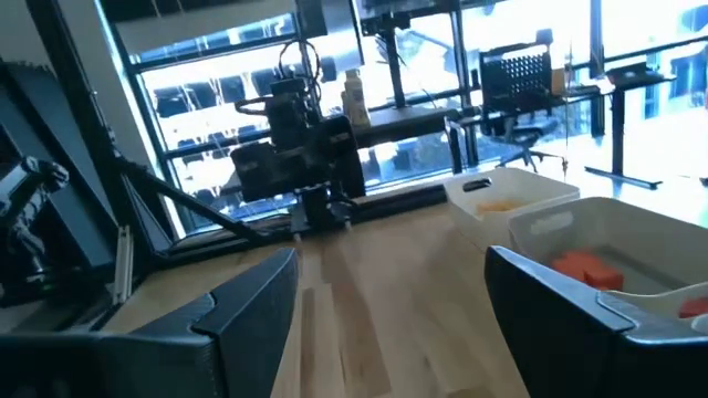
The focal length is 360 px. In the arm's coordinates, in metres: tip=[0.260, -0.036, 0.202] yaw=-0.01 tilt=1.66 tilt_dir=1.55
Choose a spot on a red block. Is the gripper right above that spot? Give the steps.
Red block: at (585, 266)
Where the gripper would land: below the image
Error right in the image ≈ 0.211 m
Error up in the image ≈ 0.267 m
Image right, in the arm's axes = (cos(yaw), sin(yaw)) = (cos(-0.01), sin(-0.01)) = (1.000, -0.010)
Image up, in the arm's axes = (-sin(yaw), cos(yaw)) = (0.010, 1.000)
Move = error right × image right + error up × image up = 0.211 × (1.000, -0.010) + 0.267 × (0.010, 1.000) = (0.214, 0.265) m
Goal = tip + move = (0.260, -0.036) + (0.214, 0.265) = (0.474, 0.229) m
Length of the move = √(0.214² + 0.265²) = 0.341 m
Lined up (within 0.02 m)? 0.341 ≥ 0.02, so no
